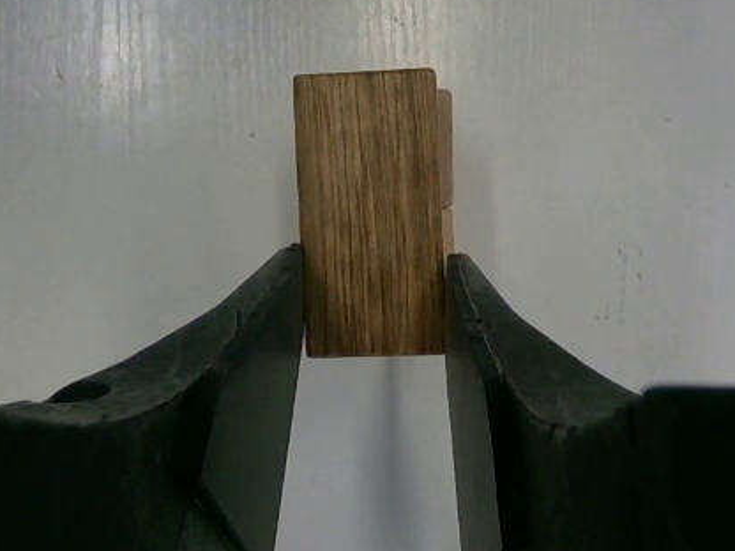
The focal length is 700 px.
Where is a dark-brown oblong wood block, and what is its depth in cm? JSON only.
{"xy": [368, 159], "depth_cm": 14.3}
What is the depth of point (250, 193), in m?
0.230
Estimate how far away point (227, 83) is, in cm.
22.9
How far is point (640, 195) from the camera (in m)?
0.242
